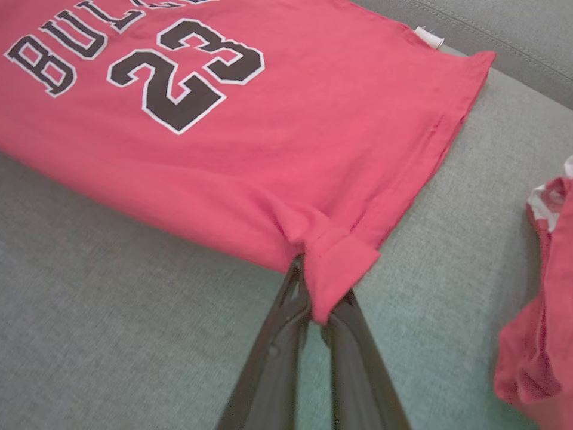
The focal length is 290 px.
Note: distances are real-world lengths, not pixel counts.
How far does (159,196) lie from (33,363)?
98 mm

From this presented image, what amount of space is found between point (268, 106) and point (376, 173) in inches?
3.32

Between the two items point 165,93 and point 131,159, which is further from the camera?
point 165,93

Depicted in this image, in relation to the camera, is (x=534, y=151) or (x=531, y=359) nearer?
(x=531, y=359)

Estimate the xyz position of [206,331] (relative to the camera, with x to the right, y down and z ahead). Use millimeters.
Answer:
(-39, 57, 144)

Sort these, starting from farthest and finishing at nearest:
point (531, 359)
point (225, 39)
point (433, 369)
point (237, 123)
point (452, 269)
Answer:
point (225, 39)
point (237, 123)
point (452, 269)
point (433, 369)
point (531, 359)

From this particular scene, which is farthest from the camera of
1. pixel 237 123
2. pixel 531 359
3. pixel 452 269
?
pixel 237 123

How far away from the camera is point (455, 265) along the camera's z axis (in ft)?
0.538

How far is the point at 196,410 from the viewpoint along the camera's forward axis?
131mm

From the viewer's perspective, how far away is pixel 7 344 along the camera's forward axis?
0.468 feet

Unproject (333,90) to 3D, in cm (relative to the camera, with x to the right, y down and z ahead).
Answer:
(3.4, -8.8, 21.4)

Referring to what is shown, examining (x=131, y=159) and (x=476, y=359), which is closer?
(x=476, y=359)

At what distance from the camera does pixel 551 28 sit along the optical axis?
0.352 m

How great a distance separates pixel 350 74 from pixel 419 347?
191mm

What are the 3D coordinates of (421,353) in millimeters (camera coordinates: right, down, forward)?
(70, 72, 142)

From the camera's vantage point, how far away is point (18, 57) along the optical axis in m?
0.213

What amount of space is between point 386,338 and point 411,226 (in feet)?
0.225

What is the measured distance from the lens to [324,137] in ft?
0.629

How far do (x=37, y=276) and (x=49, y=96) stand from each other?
0.117m

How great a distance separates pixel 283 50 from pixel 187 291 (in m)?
0.186

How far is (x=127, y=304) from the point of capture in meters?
0.149

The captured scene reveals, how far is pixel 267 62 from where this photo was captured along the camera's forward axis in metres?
0.223

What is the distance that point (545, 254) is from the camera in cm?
13.8
